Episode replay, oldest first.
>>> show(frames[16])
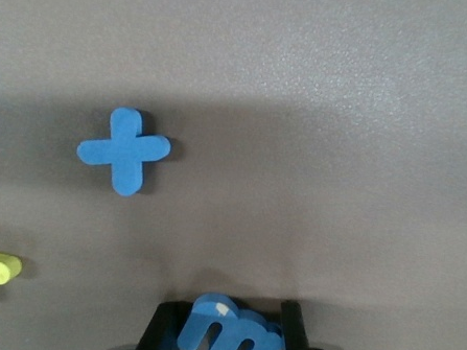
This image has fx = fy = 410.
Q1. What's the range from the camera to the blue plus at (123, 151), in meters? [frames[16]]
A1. 0.139 m

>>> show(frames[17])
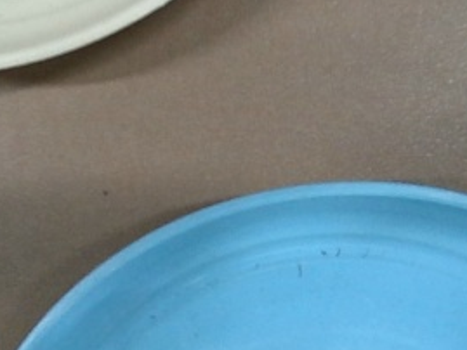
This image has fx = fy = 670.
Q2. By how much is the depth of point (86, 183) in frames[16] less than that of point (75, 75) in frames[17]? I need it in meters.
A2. 0.032 m

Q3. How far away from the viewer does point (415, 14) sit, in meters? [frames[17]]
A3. 0.175 m

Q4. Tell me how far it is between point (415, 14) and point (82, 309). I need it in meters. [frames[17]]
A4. 0.111 m

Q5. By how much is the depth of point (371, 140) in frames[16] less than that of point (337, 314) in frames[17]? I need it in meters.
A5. 0.030 m

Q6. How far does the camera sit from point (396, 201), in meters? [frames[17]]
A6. 0.152 m

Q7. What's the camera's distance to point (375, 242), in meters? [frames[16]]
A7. 0.148 m

